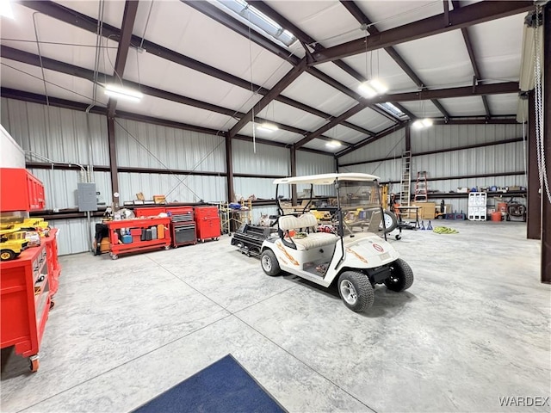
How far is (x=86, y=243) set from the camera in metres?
6.73

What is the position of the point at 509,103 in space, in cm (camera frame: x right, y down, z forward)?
(953, -419, 882)

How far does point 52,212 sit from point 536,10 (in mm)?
11202

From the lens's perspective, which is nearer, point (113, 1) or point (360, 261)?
point (360, 261)

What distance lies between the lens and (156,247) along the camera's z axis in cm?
686

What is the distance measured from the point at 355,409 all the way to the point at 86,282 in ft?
16.3

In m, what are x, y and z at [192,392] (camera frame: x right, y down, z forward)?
(-0.65, 1.46, 1.70)

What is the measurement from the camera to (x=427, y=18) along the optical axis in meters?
4.62

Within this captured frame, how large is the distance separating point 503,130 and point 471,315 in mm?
12591

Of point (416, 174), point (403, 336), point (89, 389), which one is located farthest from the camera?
point (416, 174)

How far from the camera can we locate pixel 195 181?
9.18m

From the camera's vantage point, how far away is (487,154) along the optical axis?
10859 mm

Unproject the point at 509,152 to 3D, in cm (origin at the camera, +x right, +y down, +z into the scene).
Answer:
(1116, -257, 1033)

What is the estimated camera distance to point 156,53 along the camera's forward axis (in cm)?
524

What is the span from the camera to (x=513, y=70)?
6.09m

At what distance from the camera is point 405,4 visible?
4.41 meters

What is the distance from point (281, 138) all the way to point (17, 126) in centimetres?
967

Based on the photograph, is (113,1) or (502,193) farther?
(502,193)

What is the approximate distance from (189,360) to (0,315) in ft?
5.30

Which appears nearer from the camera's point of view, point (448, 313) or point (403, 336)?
point (403, 336)

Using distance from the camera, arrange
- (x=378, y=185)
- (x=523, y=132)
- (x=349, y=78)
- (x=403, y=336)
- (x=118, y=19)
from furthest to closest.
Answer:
(x=523, y=132) → (x=349, y=78) → (x=118, y=19) → (x=378, y=185) → (x=403, y=336)

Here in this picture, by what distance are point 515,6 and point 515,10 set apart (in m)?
0.06

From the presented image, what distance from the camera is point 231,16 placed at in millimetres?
4801
